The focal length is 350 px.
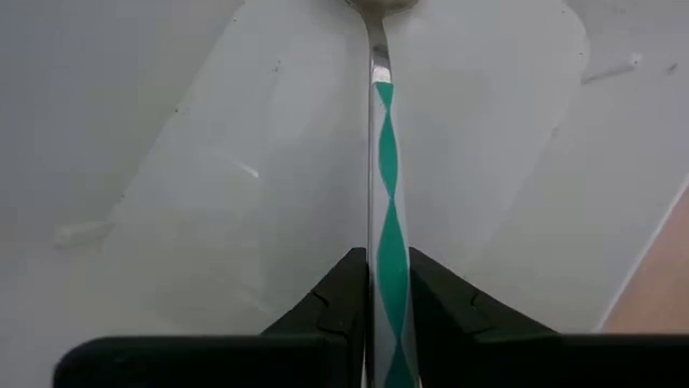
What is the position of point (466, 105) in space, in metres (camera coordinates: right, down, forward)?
(0.044, -0.034, 0.127)

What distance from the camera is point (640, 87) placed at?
0.14 m

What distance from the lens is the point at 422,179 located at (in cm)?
12.7

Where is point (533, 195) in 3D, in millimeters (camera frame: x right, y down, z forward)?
(74, -1, 138)

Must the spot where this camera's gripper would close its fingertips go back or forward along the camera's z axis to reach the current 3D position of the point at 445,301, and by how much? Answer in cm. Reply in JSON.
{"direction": "back", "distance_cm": 4.0}

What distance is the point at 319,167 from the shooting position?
0.396ft

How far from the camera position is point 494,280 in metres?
0.14

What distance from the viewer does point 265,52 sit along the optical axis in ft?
0.38

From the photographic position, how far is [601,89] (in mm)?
140

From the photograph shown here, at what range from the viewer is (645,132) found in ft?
0.47

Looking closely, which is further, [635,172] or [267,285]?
[635,172]

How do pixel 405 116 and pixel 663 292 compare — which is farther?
pixel 663 292

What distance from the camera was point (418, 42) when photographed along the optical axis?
123 millimetres

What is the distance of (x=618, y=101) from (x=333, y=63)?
0.12 m

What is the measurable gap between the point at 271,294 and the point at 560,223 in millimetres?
117

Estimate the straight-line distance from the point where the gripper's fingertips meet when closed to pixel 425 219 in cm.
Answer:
2.9

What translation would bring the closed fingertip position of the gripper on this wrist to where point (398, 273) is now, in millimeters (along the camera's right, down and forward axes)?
(2, -1, -27)

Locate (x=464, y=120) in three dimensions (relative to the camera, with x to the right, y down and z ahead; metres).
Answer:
(0.043, -0.028, 0.127)

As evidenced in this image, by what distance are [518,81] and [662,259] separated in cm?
10.2

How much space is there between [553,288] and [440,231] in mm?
57

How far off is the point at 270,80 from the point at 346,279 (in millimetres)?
73

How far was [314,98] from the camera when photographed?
0.12m

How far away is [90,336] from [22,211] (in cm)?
4.7

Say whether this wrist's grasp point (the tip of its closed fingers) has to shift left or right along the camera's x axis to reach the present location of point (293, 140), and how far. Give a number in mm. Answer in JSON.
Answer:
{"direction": "left", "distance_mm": 29}
